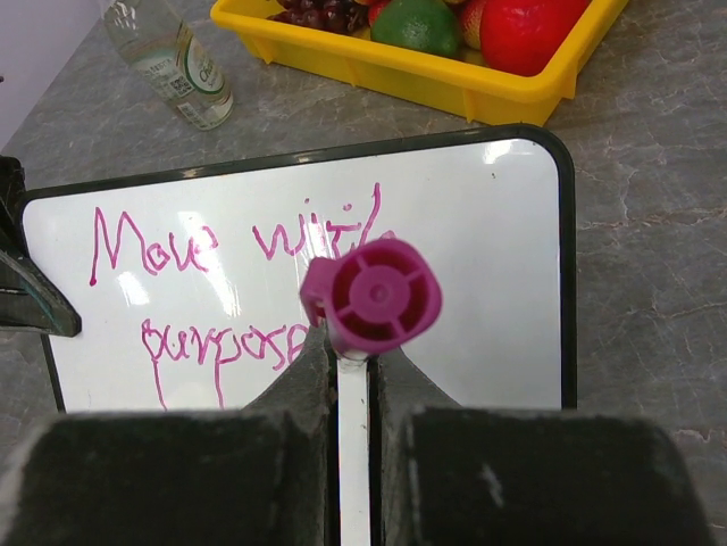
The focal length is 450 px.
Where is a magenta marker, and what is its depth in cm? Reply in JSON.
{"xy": [377, 296], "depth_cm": 5.7}
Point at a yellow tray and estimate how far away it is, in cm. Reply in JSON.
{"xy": [462, 88], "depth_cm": 31.4}
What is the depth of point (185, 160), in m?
0.465
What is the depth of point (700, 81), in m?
0.307
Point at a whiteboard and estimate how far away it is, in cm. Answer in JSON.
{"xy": [180, 270], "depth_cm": 22.8}
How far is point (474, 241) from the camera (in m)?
0.175
